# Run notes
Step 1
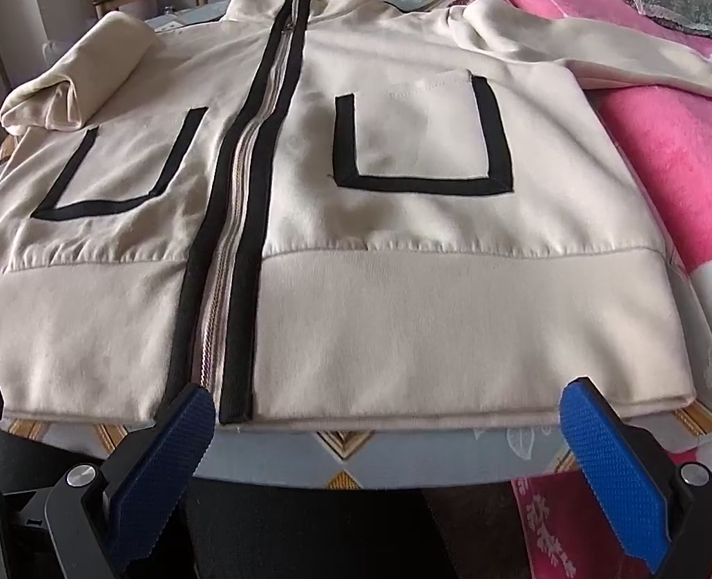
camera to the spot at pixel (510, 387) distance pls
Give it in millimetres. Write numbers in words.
One hundred eighty millimetres
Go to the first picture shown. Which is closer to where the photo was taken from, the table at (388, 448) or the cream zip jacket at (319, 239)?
The table
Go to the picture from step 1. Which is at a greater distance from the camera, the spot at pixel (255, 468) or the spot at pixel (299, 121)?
The spot at pixel (299, 121)
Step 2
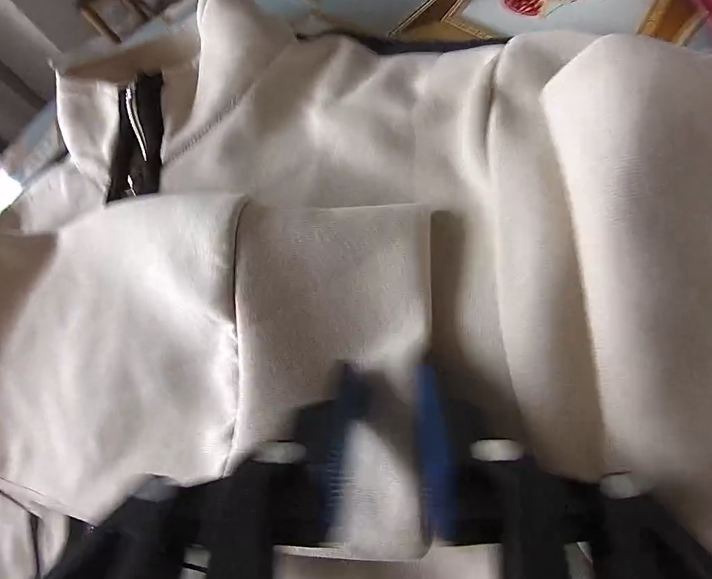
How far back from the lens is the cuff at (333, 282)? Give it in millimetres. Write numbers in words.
One hundred twenty-six millimetres
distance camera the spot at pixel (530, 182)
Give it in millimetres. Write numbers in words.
One hundred twelve millimetres
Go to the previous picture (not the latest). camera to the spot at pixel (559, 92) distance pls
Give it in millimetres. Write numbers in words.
Two hundred eighty-four millimetres
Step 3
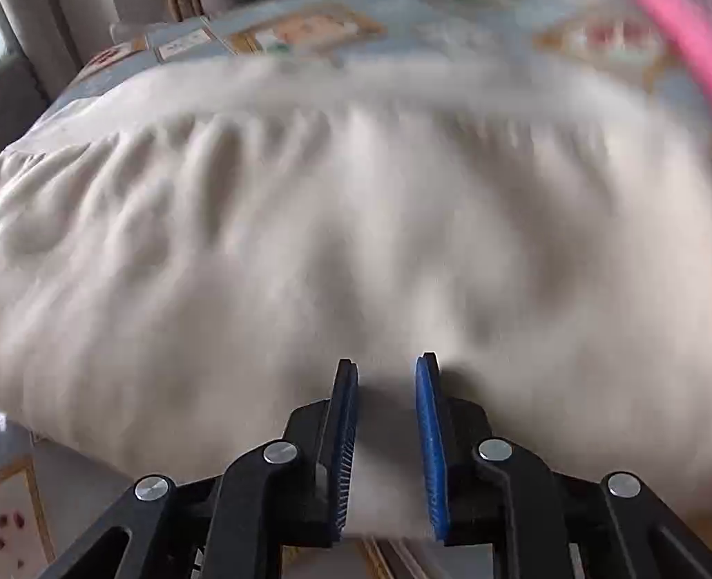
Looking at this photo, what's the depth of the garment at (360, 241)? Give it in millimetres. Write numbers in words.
One hundred fifty-eight millimetres
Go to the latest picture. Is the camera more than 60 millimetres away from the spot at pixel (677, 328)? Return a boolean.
True
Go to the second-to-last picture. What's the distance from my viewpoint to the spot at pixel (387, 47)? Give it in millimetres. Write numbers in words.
One hundred seventy-nine millimetres
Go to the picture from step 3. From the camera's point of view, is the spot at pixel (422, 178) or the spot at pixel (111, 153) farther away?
The spot at pixel (111, 153)
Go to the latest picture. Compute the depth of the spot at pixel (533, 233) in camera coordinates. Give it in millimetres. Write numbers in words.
One hundred fifty-six millimetres
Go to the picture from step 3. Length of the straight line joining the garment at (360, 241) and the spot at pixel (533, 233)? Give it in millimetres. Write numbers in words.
Sixty-eight millimetres
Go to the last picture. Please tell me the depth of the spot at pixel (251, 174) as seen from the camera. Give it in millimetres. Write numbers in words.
One hundred eighty-nine millimetres
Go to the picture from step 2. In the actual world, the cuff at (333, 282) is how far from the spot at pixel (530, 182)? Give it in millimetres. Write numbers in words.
Sixty-five millimetres
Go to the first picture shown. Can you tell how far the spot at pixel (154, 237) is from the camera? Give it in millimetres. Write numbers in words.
Two hundred twenty-nine millimetres
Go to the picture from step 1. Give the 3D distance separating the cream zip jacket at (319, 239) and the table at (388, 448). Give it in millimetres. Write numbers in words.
One hundred thirteen millimetres
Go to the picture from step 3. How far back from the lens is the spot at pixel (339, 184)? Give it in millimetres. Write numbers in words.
One hundred seventy-seven millimetres
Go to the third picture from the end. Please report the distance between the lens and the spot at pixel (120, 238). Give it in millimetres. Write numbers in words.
Two hundred twenty-six millimetres
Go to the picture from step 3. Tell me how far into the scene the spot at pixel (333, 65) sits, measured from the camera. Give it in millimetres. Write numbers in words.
Two hundred thirty-nine millimetres
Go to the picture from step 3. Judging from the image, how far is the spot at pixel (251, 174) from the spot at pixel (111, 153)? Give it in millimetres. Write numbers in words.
One hundred ten millimetres
